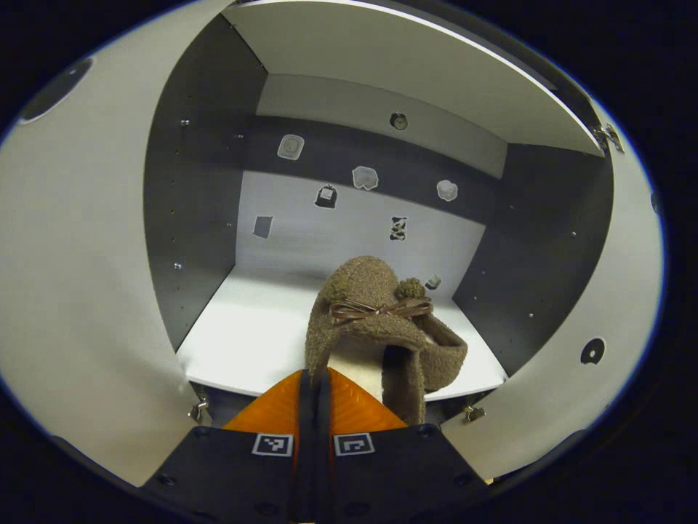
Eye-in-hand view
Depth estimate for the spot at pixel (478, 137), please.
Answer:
Around 349 millimeters.
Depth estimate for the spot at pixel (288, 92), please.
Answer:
Around 279 millimeters.
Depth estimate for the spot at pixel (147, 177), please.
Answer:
Around 122 millimeters.
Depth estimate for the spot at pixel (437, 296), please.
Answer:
Around 517 millimeters.
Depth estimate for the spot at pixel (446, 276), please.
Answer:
Around 507 millimeters.
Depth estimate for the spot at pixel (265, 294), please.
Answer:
Around 371 millimeters.
